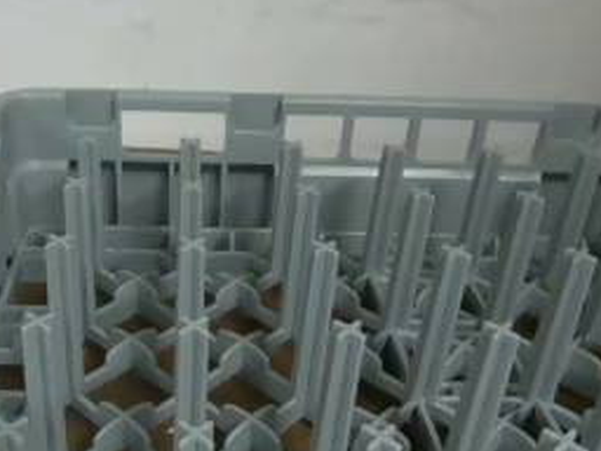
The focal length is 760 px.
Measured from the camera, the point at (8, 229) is 0.41 metres away.
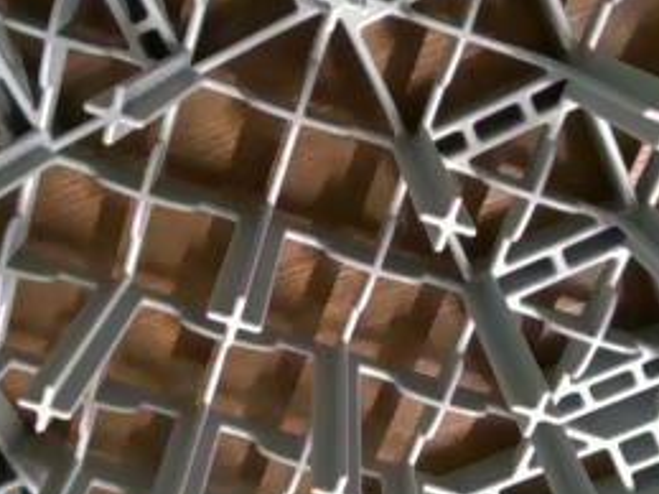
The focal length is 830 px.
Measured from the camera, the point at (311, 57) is 0.25 metres away.
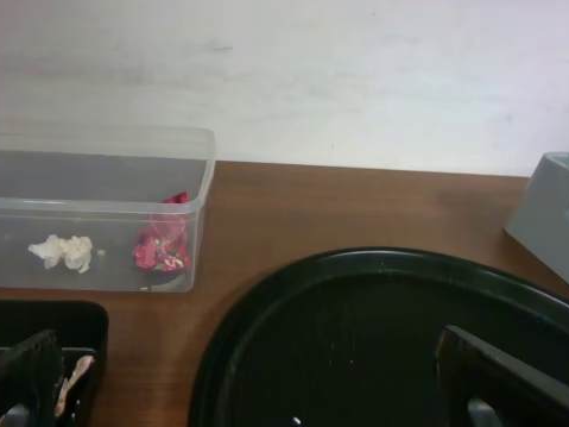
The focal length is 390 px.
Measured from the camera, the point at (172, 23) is 0.51 metres away.
